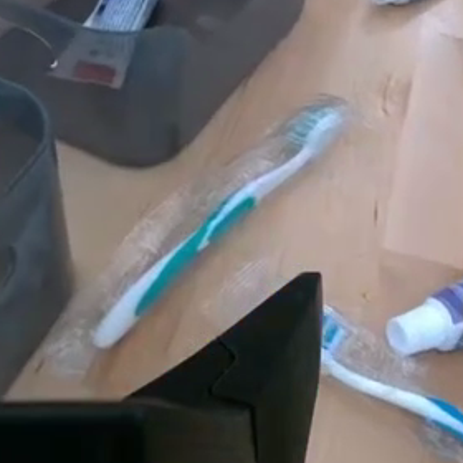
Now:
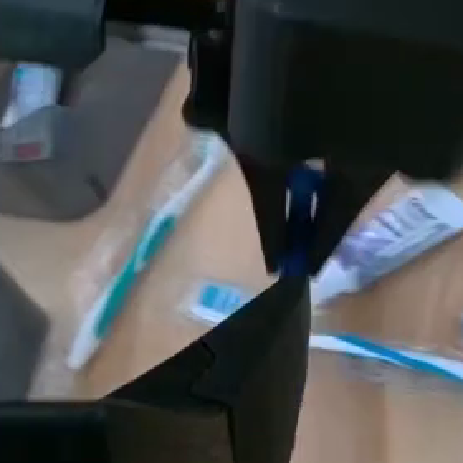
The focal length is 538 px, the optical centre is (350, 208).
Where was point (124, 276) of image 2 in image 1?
[183, 253]
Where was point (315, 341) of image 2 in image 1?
[400, 399]
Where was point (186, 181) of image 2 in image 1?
[275, 166]
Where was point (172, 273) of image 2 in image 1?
[239, 266]
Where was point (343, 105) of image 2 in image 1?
moved
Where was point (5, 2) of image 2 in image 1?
moved
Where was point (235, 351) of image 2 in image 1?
on the gripper
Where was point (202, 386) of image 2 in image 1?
on the gripper
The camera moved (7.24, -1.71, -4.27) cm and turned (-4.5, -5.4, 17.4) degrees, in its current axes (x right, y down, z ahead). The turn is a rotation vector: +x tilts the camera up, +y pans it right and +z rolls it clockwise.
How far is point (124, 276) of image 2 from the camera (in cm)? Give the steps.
In image 1: (183, 253)
Lens distortion: small
With the camera's turn undone = (183, 253) rotated by (4.5, 5.4, -17.4) degrees = (251, 250)
Parallax in x = 251 - 124 = 127 px
Pixels from centre = 251 - 350 = -99 px
Depth = (focal length · move right - pixels from centre · move ahead) / parallax = (538 · 7.24 - (-99) · (-4.27)) / 127 = (3895.12 - 422.73) / 127 = 3472.39 / 127 = 27.3 cm
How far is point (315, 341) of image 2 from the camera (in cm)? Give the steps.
In image 1: (400, 399)
Lens distortion: small
With the camera's turn undone = (400, 399) rotated by (4.5, 5.4, -17.4) degrees = (498, 325)
Parallax in x = 498 - 315 = 183 px
Pixels from centre = 498 - 350 = 148 px
Depth = (focal length · move right - pixels from centre · move ahead) / parallax = (538 · 7.24 - 148 · (-4.27)) / 183 = (3895.12 - (-631.96)) / 183 = 4527.08 / 183 = 24.7 cm
